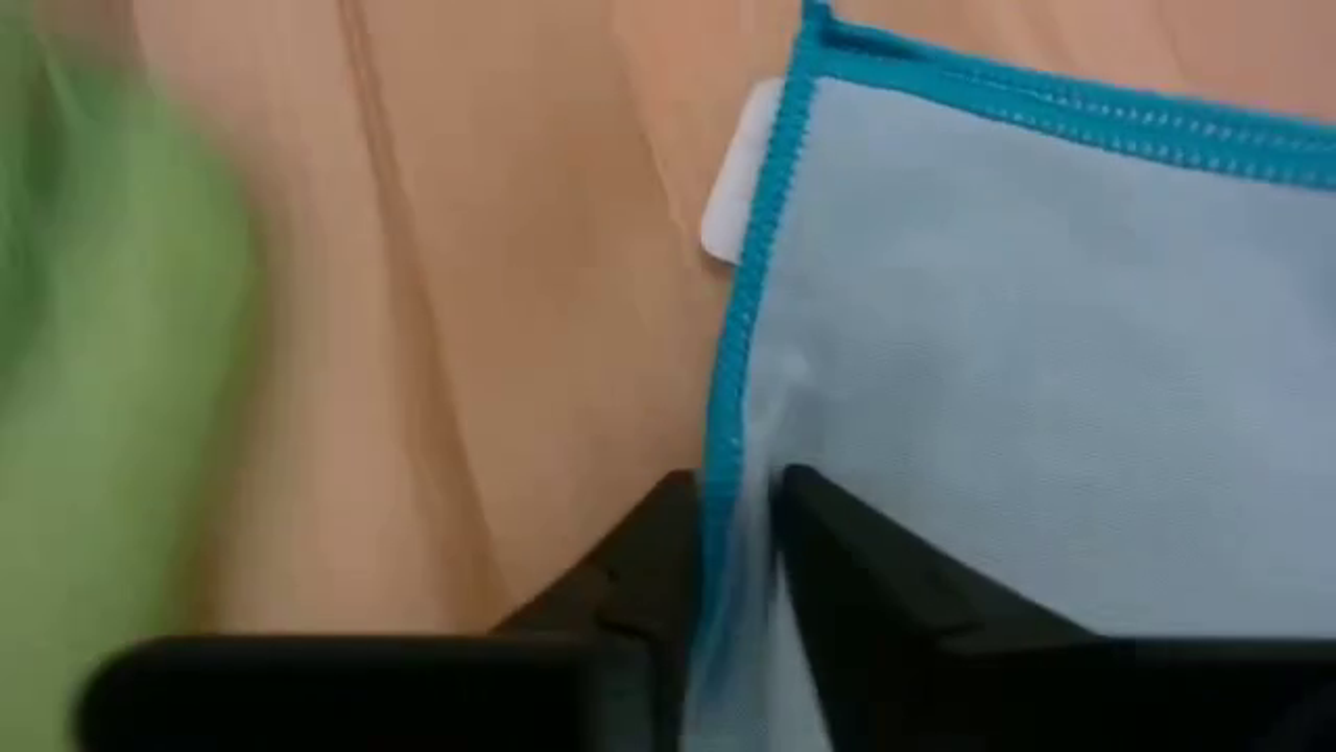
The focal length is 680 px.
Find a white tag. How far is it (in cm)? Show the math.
Position in the image: (735, 184)
Edges: (716, 257), (761, 81)
Span in the image = √((761 - 716)² + (257 - 81)²) = 182 px
True span ≈ 3.3 cm
Depth = focal length × true span / span in the image = 680 × 3.3 / 182 = 12.3 cm
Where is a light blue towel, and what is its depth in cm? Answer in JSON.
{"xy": [1028, 343], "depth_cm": 10.9}
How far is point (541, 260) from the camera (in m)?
0.12
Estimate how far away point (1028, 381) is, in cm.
10.9
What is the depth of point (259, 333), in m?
0.12
